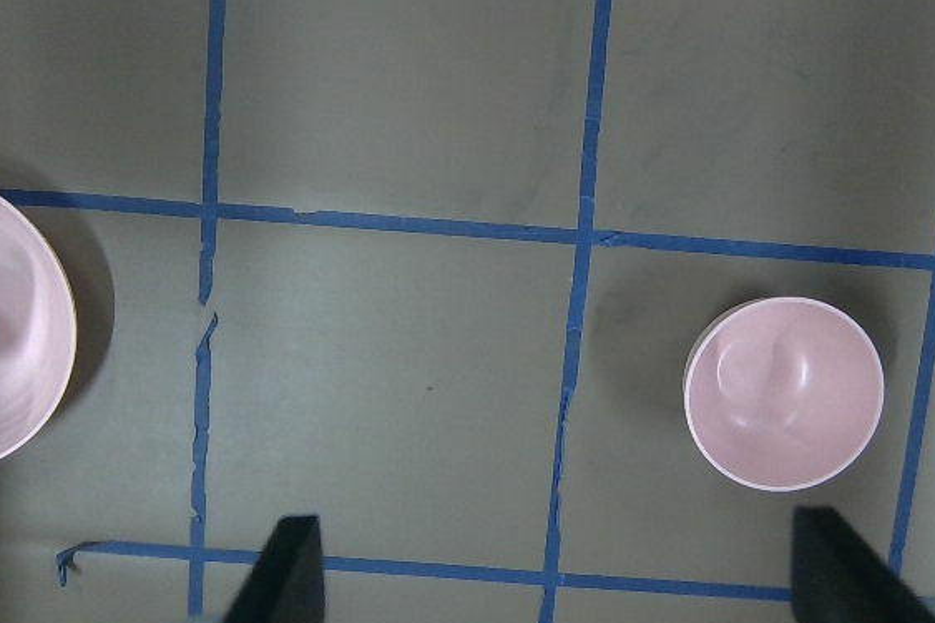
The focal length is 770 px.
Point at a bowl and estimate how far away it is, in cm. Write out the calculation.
Location: (784, 372)
Endpoints: (685, 394), (882, 394)
Size in pixels = 882 - 685 = 197 px
Real size: about 12.0 cm
Depth = focal length * real size / size in pixels = 770 * 12.0 / 197 = 46.9 cm
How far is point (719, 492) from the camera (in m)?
0.525
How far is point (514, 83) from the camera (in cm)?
48.8
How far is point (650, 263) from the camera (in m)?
0.504
